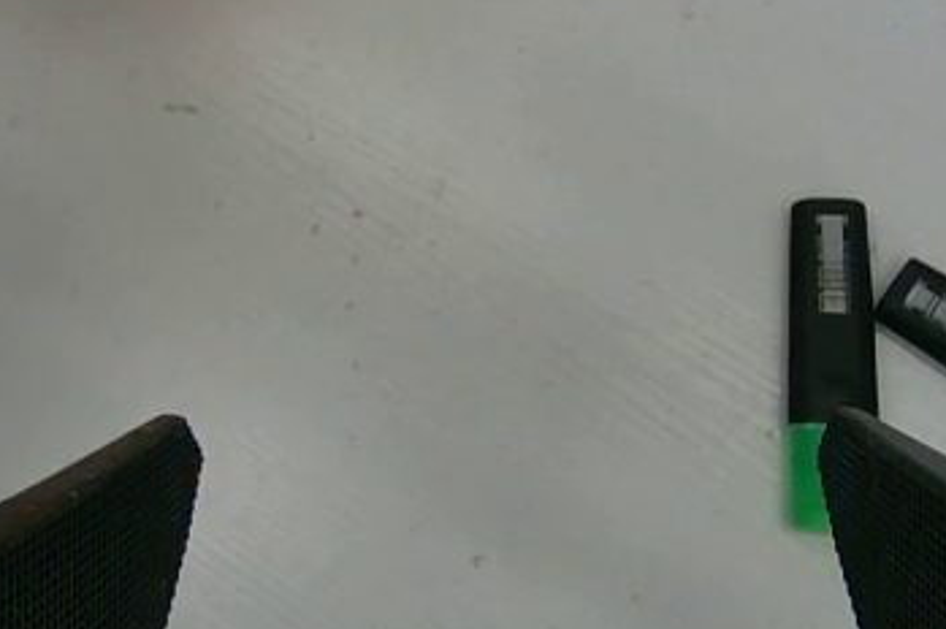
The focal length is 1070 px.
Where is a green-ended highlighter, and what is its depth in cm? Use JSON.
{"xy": [825, 353], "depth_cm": 32.8}
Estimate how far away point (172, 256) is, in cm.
37.0
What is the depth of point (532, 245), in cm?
35.9
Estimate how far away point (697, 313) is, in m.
0.35
